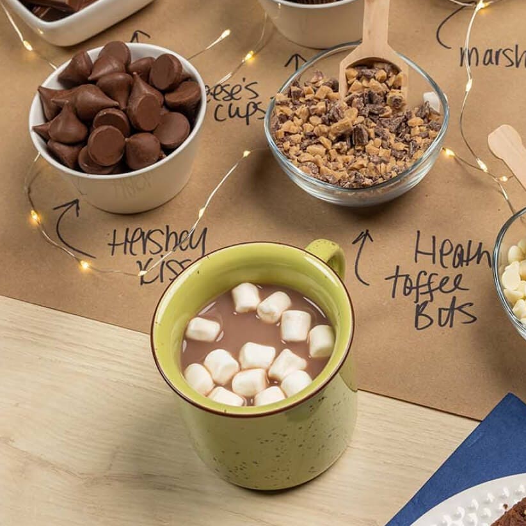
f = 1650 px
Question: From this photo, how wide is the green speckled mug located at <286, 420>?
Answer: 0.088m

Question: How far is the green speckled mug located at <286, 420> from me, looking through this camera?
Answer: 0.747m

